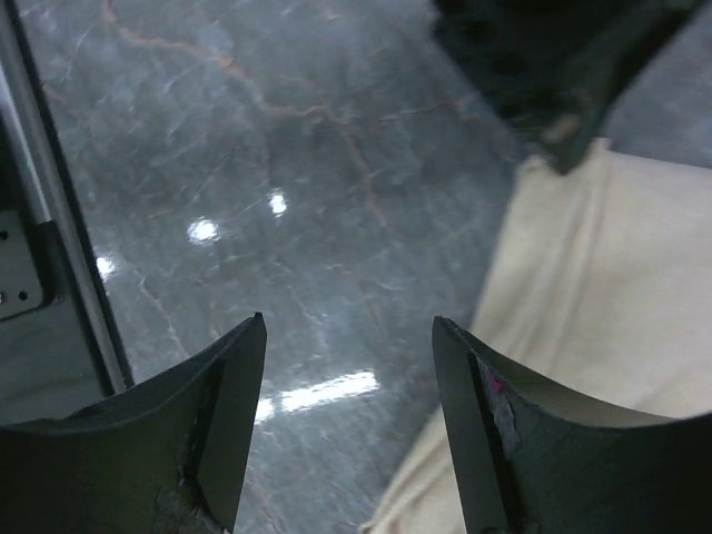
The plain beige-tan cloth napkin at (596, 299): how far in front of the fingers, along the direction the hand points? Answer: Close to 54 millimeters.
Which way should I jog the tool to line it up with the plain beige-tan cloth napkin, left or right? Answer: Going by the photo, right.
